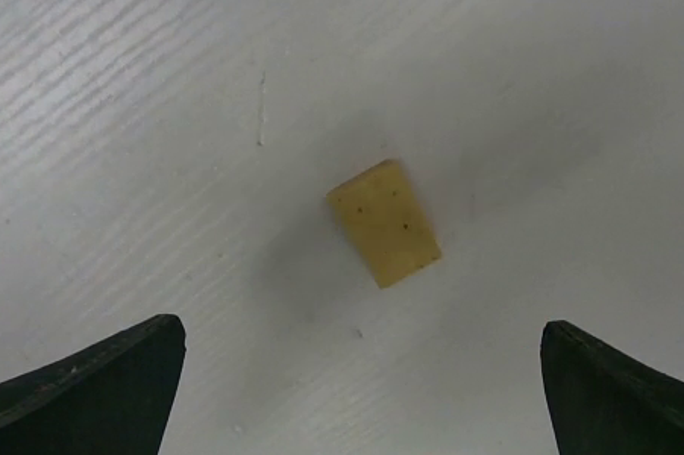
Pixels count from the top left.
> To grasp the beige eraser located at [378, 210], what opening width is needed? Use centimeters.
2.1 cm.
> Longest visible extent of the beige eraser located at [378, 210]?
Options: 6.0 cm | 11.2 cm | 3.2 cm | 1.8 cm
3.2 cm
